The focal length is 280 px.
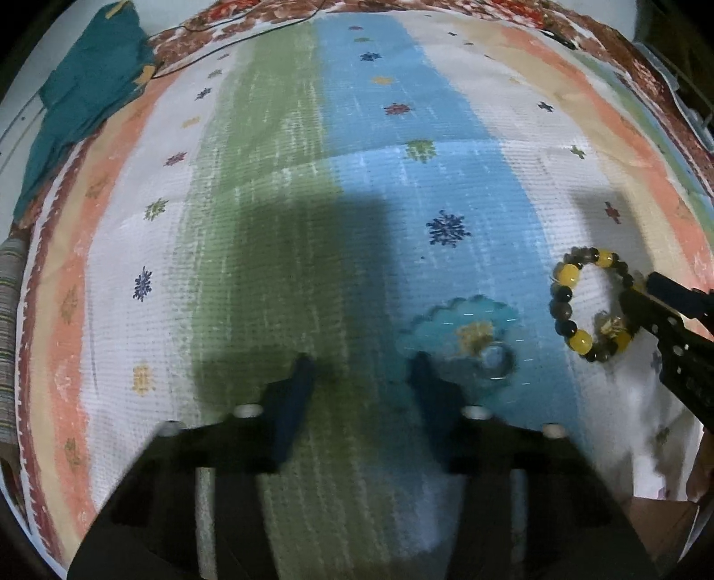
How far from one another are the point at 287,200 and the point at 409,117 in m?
0.110

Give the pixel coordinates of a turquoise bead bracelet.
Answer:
(459, 330)

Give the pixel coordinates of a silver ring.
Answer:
(498, 359)

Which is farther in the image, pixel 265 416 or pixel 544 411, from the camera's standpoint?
pixel 544 411

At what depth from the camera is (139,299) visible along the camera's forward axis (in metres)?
0.132

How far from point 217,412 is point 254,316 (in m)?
0.052

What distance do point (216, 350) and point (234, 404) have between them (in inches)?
1.13

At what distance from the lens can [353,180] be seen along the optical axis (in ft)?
0.498

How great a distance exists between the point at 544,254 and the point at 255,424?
16.0cm

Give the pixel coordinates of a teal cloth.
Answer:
[89,98]

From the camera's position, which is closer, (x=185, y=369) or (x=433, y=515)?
(x=433, y=515)

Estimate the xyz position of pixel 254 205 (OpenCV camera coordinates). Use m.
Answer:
(-0.065, -0.053, 0.150)

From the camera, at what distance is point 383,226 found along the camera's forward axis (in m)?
0.142

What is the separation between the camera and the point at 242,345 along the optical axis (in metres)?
0.122

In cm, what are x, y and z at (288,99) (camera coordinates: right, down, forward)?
(-6.3, -16.8, 18.6)

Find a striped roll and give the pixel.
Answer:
[9,338]

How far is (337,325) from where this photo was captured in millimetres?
125

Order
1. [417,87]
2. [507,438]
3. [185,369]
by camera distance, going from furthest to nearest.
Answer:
[417,87], [185,369], [507,438]

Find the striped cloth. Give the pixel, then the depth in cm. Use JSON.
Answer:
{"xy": [267, 178], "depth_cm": 15.7}

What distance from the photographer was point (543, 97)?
0.587 feet

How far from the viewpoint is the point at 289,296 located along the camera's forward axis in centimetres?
13.1

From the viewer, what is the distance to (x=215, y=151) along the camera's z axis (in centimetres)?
17.0
